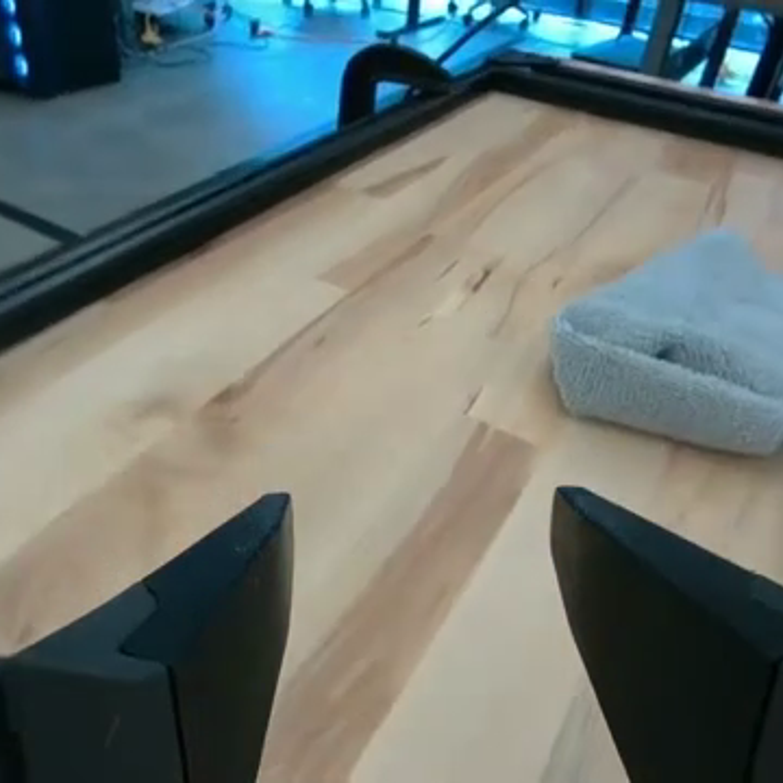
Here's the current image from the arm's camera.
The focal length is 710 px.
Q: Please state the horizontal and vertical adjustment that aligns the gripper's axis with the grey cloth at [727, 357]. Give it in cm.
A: Right 14.5 cm and down 2.9 cm.
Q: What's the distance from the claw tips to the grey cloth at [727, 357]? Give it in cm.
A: 23.7 cm.
